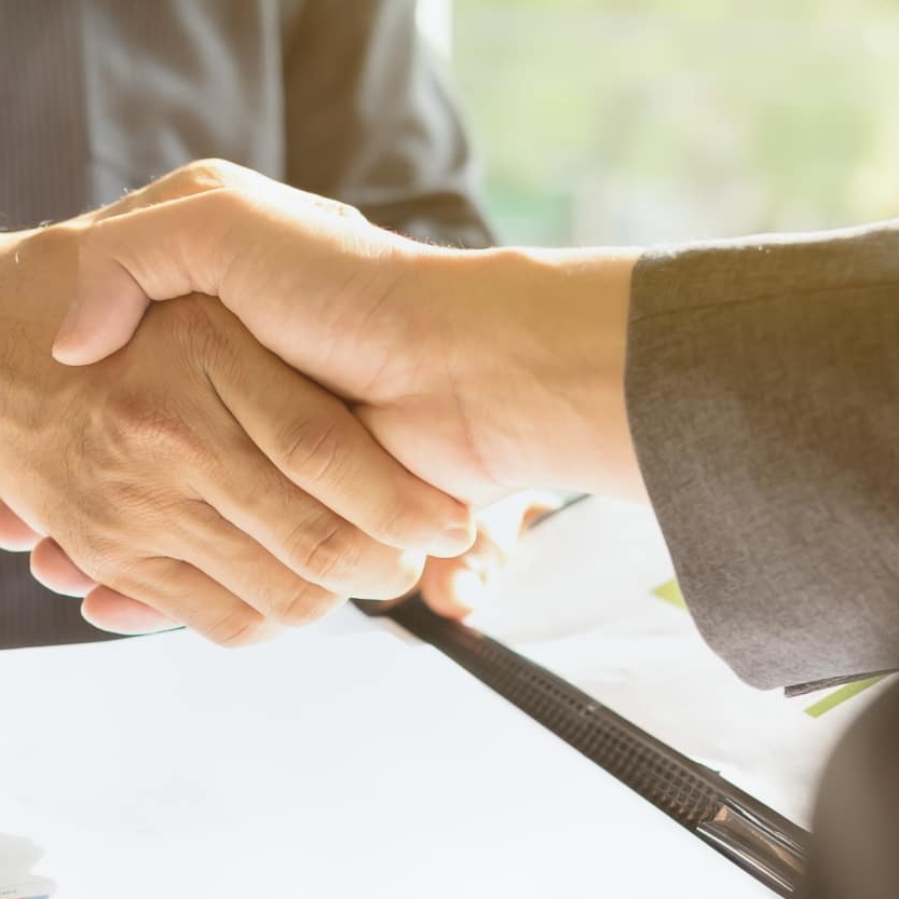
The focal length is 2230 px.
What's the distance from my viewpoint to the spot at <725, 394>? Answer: 52.6 centimetres.
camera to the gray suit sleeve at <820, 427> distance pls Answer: 51.2 centimetres.
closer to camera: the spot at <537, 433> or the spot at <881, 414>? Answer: The spot at <881, 414>.
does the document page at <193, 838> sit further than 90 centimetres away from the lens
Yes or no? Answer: No.
